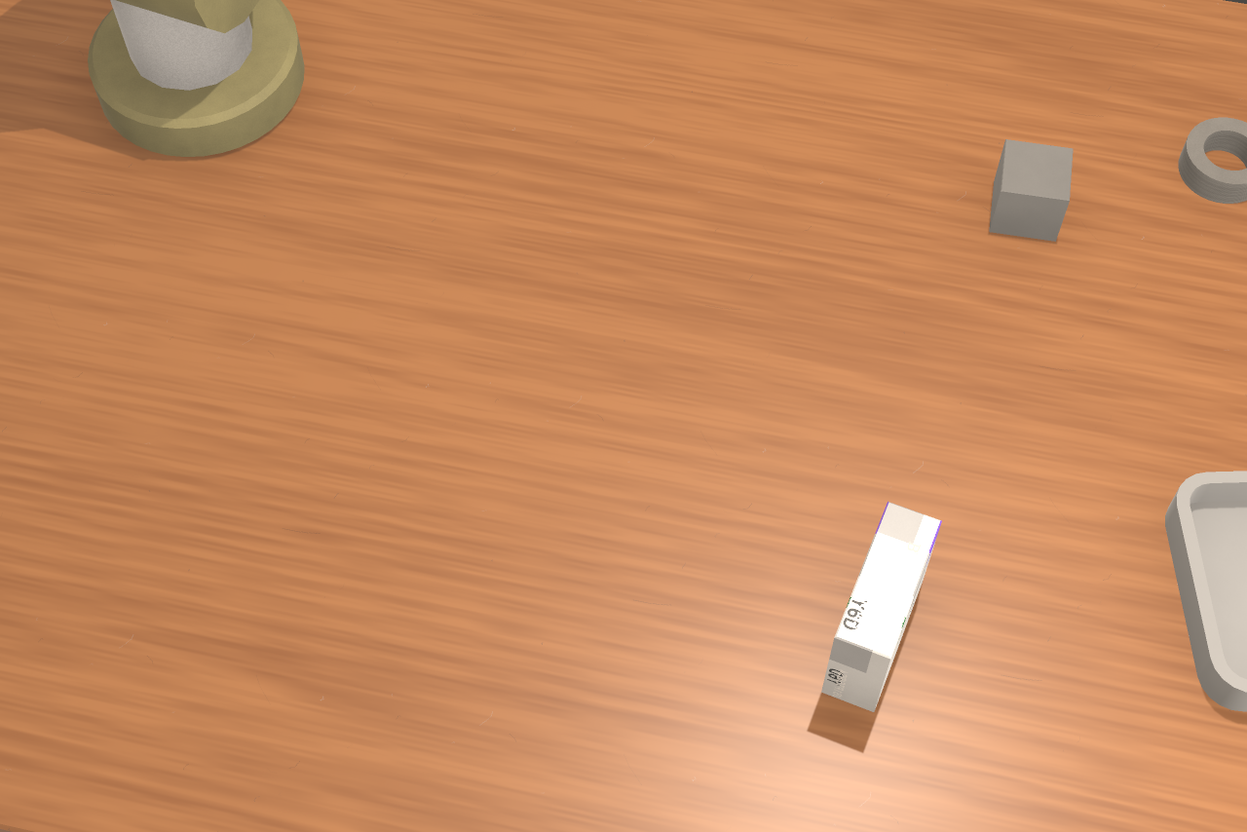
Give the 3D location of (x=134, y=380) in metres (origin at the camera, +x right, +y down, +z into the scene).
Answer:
(-0.283, -0.021, 1.018)

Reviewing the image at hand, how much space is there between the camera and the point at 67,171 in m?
1.099

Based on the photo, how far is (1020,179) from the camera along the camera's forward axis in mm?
1041

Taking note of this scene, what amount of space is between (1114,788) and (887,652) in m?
0.146

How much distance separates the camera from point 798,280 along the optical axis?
1.054 metres

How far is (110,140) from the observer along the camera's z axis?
1112mm

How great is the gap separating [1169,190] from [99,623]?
0.683 meters

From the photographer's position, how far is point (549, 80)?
113.7cm

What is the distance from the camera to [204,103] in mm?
1082

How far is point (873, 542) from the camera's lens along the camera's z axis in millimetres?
883

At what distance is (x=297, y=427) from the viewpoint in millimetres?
1001

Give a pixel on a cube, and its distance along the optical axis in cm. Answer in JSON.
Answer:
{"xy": [1031, 190], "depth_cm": 103.7}

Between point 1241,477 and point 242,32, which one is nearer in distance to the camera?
point 1241,477

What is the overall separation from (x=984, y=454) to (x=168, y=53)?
0.540 metres

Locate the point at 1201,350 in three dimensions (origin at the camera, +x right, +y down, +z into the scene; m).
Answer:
(0.338, -0.038, 1.026)

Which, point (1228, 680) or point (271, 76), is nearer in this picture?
point (1228, 680)

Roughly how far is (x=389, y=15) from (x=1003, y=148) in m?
0.414

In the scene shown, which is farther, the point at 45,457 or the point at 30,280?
the point at 30,280
